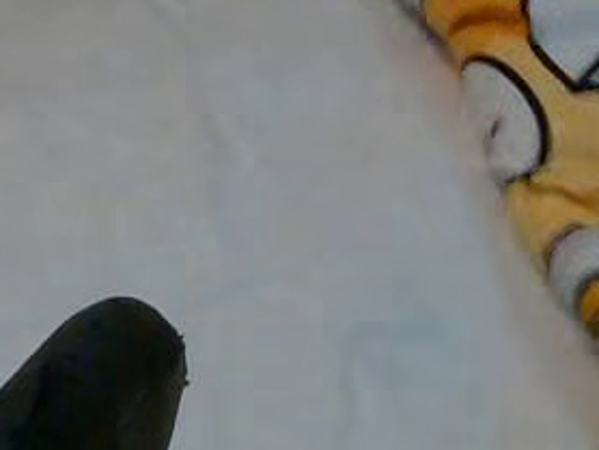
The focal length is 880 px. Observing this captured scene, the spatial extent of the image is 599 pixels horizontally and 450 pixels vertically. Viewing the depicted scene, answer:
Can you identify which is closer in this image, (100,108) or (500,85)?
(500,85)

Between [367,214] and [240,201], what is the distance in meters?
0.066

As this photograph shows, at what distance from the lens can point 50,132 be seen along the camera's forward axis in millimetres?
516

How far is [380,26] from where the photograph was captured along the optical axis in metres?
0.581

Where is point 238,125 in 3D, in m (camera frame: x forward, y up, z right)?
(0.498, 0.055, -0.033)

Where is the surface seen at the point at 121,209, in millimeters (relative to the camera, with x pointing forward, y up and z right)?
(446, 7, -87)

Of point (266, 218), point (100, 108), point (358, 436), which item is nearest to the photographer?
point (358, 436)

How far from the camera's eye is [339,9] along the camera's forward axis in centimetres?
60.8

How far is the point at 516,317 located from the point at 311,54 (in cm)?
26.6

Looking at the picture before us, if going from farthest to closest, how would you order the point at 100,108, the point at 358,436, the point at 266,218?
the point at 100,108 > the point at 266,218 > the point at 358,436

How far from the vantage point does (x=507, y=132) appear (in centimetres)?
41.2

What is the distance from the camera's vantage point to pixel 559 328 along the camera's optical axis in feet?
1.121

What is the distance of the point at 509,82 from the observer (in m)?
0.430

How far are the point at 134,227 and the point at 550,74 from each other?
0.705 feet

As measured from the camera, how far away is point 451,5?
1.661ft

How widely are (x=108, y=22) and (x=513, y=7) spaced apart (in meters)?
0.296

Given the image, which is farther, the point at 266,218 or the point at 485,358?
the point at 266,218

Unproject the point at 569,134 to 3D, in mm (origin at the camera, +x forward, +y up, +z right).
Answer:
(395, 42, 125)

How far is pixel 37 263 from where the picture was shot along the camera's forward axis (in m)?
0.420

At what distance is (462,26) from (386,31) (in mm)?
89

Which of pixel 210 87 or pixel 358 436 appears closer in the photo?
pixel 358 436

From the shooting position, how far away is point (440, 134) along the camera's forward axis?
1.538 feet

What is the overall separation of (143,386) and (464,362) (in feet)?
0.845
